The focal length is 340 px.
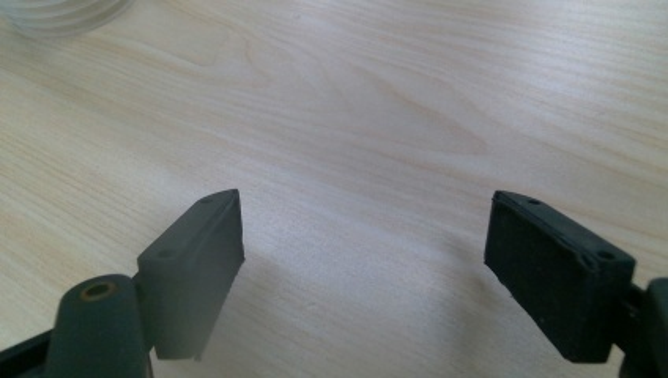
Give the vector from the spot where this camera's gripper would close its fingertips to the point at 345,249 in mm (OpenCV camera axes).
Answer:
(-5, 14, 2)

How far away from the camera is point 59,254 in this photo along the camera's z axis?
0.12 m

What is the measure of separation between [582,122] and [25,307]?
0.686 feet

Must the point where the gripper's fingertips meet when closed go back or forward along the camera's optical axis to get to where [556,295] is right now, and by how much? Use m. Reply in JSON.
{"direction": "back", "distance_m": 0.045}

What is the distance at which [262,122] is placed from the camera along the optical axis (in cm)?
14.1

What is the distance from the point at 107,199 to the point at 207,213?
0.07 metres

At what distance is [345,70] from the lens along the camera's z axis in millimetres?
153

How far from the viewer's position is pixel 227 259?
0.275 ft

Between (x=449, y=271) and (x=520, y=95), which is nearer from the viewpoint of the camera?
(x=449, y=271)

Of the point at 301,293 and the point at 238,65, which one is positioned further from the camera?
the point at 238,65

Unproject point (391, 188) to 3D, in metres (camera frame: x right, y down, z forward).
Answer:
(0.021, 0.000, 0.125)

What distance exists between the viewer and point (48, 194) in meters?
0.13

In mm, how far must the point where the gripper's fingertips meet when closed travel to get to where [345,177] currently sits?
19

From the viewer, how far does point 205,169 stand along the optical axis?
0.13m

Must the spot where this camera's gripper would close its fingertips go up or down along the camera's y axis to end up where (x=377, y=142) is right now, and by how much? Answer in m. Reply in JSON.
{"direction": "up", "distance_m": 0.025}

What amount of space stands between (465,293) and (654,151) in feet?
0.31

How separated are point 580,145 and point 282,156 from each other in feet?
0.38

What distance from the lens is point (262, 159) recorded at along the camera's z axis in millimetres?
132

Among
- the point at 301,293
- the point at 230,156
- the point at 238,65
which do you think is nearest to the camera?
the point at 301,293

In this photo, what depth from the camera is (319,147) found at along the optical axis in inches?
5.28

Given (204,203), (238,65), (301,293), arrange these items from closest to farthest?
(204,203)
(301,293)
(238,65)

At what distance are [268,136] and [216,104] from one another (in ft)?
0.10

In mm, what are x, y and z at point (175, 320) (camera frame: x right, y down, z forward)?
(-29, 24, 63)

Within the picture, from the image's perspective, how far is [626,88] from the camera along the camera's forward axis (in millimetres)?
143

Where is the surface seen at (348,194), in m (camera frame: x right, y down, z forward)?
(0.006, 0.002, 0.124)

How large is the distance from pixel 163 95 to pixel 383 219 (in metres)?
0.11

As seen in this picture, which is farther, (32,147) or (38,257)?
(32,147)
